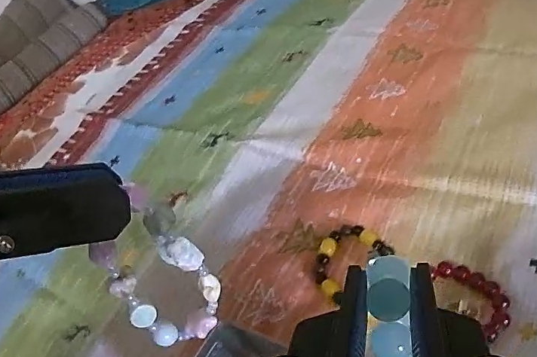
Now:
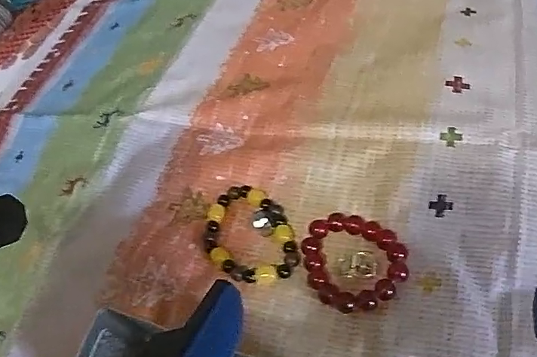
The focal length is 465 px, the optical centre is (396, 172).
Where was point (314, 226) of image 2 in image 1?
[424, 270]
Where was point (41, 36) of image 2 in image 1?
[138, 46]
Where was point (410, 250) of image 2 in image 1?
[512, 301]
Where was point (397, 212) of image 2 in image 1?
[501, 266]
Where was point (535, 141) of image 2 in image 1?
out of view
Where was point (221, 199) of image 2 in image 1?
[333, 235]
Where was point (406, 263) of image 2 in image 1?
[508, 312]
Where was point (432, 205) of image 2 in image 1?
[533, 262]
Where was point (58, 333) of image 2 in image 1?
[150, 338]
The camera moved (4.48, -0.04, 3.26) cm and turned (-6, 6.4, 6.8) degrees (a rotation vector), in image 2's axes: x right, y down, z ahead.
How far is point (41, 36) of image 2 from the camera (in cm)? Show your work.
Match in image 1: (138, 46)
Lens distortion: too large to triangulate
Estimated depth ≈ 56.6 cm
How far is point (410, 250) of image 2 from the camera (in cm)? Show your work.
Match in image 1: (512, 301)
Lens distortion: too large to triangulate
Estimated depth ≈ 29.6 cm
